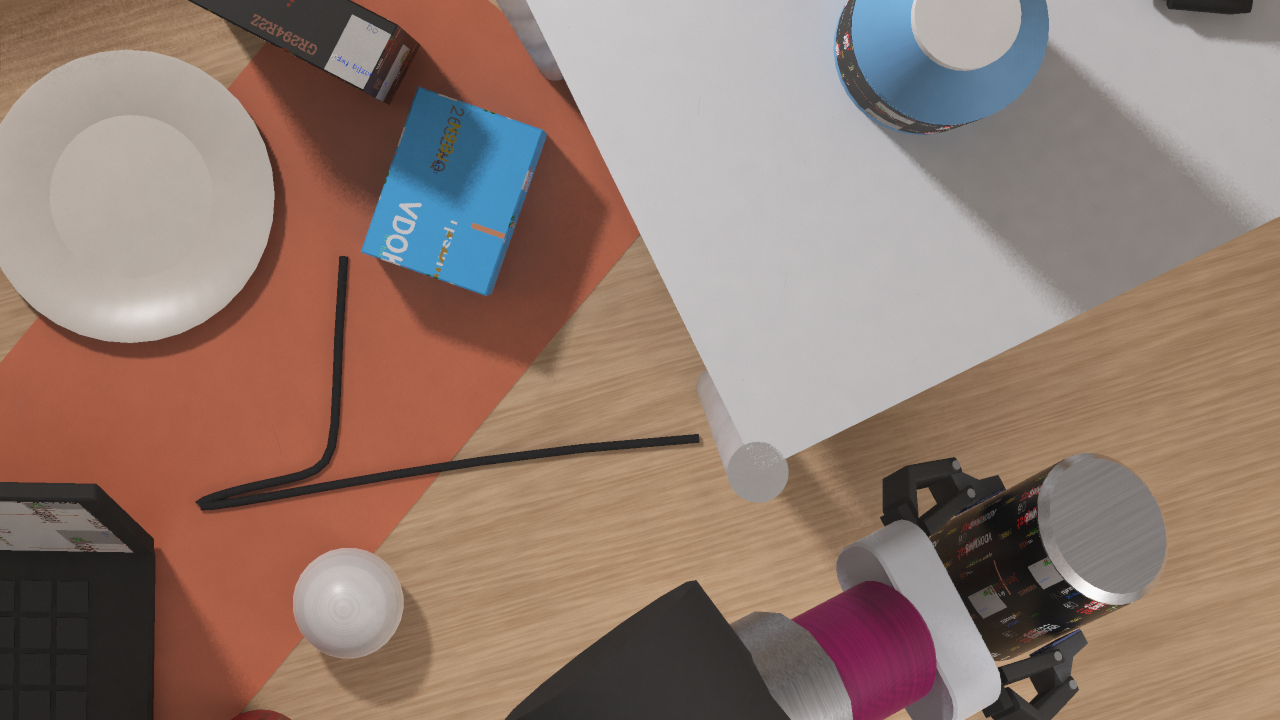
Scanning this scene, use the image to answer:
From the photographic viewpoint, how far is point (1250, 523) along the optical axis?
6.056 ft

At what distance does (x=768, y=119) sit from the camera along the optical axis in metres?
1.159

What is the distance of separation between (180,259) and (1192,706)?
57.6 centimetres

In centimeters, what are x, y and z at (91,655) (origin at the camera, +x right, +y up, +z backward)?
(-28.4, -15.3, -183.6)

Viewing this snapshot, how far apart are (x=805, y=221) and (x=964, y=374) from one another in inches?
27.37

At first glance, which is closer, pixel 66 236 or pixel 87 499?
pixel 87 499

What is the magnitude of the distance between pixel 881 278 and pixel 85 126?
2.535 feet

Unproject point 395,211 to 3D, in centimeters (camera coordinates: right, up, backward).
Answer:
(-12.2, 7.4, -176.7)

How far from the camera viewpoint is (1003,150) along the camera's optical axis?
115.9 cm

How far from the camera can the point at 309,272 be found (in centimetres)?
184.1

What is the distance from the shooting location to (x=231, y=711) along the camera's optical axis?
1849 millimetres

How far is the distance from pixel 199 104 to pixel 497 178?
17.2 centimetres

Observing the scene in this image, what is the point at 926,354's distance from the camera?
116.1cm

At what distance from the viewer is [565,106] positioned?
183.8 cm

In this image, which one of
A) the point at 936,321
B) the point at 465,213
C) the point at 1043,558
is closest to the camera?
the point at 936,321

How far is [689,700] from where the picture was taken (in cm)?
151.2

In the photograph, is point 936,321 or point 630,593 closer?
point 936,321

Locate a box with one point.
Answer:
[454,191]
